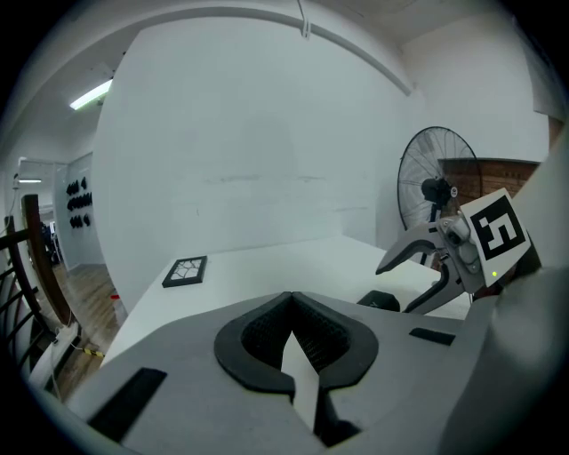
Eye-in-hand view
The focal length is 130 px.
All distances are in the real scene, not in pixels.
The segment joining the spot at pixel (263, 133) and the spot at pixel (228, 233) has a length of 41.2 cm.
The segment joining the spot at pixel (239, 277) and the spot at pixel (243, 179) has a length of 34.1 cm.
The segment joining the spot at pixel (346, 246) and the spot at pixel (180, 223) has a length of 65.1 cm.
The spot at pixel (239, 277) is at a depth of 33.4 cm.
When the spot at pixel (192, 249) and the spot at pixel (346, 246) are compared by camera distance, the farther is the spot at pixel (346, 246).
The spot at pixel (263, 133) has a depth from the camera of 46.2 cm.
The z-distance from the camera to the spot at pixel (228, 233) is 48.6 cm.
